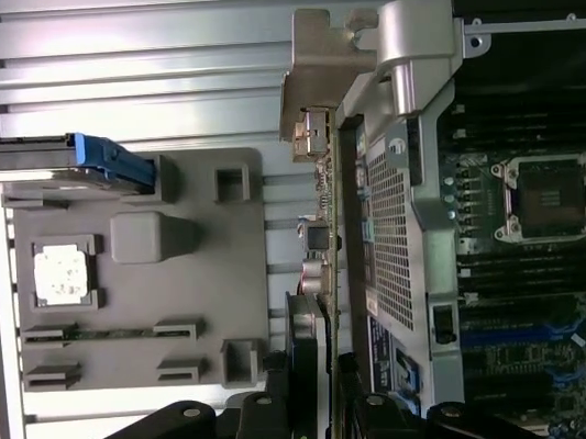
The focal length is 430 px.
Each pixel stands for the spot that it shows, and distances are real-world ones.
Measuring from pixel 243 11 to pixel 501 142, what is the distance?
254 millimetres

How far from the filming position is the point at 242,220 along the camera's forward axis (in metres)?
0.38

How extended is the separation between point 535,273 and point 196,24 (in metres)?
0.37

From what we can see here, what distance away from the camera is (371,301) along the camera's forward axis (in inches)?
13.97

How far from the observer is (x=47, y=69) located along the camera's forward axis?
38.9cm

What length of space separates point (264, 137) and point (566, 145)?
264 millimetres

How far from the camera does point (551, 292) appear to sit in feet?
1.23

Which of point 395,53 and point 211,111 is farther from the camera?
point 211,111

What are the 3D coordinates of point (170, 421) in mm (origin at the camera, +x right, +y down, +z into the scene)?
(-27, 45, 93)

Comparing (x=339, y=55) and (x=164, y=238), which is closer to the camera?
(x=339, y=55)

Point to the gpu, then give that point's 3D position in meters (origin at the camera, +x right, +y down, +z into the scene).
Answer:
(310, 334), at (0.006, 0.038, 0.142)

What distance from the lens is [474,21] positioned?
22.7cm

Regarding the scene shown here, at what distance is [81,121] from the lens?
0.39 meters

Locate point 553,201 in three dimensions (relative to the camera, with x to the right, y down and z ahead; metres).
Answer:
(0.227, -0.016, 0.377)

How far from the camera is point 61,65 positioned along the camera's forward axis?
38.9 cm

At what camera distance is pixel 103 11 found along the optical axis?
391mm

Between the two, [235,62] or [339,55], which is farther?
[235,62]

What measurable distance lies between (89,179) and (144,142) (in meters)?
0.14
